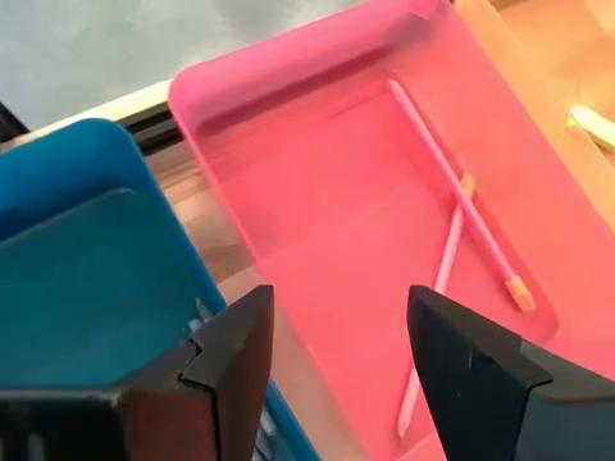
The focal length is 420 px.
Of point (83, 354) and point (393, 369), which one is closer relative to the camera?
point (83, 354)

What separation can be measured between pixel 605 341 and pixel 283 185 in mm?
223

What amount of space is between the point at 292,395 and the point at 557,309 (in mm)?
194

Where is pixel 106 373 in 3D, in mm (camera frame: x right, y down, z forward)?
(-113, 81, 233)

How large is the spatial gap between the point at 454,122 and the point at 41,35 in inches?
52.33

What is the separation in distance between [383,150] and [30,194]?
221 millimetres

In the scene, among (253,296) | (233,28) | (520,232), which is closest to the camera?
(253,296)

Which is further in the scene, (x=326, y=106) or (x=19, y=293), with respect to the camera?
(x=326, y=106)

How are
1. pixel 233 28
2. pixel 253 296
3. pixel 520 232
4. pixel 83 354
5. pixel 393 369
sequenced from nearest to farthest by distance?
1. pixel 253 296
2. pixel 83 354
3. pixel 393 369
4. pixel 520 232
5. pixel 233 28

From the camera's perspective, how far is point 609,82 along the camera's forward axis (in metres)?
0.351

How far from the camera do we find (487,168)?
11.57 inches

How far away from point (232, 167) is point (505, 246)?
7.91 inches

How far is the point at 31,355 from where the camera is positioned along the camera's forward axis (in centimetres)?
22.9

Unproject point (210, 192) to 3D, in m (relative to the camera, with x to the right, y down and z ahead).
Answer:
(-0.063, -0.025, 0.272)

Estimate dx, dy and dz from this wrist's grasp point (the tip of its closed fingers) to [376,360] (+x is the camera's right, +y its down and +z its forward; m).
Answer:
(0.032, 0.062, 0.151)

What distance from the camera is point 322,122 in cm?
29.6

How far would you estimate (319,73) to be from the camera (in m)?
0.292

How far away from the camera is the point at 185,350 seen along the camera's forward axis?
2.72 inches

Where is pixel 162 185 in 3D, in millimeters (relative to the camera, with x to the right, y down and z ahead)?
(-94, -29, 268)

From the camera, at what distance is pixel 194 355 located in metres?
0.067

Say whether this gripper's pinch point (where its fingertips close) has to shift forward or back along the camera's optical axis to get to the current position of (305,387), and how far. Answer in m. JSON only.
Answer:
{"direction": "forward", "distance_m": 0.140}

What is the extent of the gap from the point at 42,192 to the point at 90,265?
48 mm

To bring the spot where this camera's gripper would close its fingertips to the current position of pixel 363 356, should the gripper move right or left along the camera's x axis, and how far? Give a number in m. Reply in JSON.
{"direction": "right", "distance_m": 0.024}

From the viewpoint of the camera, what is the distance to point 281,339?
0.255m

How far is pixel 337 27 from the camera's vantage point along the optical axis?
255 millimetres

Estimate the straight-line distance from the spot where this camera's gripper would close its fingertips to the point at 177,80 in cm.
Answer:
16.4

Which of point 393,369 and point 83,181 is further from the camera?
point 393,369
